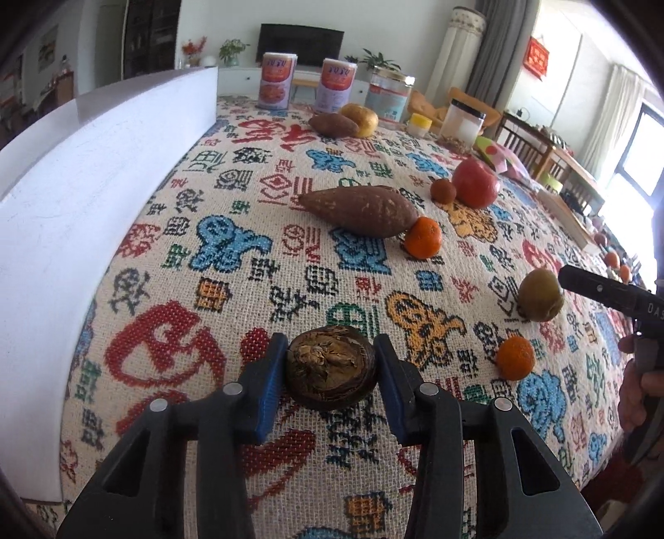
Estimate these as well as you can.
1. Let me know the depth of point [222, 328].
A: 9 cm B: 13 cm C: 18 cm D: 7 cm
B
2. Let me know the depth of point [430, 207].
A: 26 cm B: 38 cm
A
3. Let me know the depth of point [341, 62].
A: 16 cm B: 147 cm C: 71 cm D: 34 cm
D
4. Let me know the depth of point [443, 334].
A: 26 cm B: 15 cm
B
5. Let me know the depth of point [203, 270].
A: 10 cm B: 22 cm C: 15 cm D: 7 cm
C
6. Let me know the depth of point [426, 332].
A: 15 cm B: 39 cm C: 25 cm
A
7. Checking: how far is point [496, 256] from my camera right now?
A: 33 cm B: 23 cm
B
